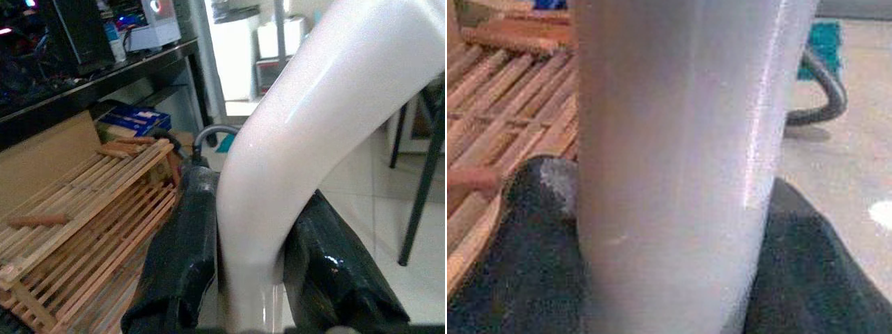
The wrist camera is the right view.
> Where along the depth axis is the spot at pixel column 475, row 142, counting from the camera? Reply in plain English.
The distance from the camera to the spot at pixel column 475, row 142 is 70.7 cm.
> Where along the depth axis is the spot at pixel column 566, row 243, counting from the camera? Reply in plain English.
The distance from the camera to the spot at pixel column 566, row 243 is 6.9 cm.
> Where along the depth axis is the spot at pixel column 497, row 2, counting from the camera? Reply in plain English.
The distance from the camera to the spot at pixel column 497, row 2 is 100.4 cm.
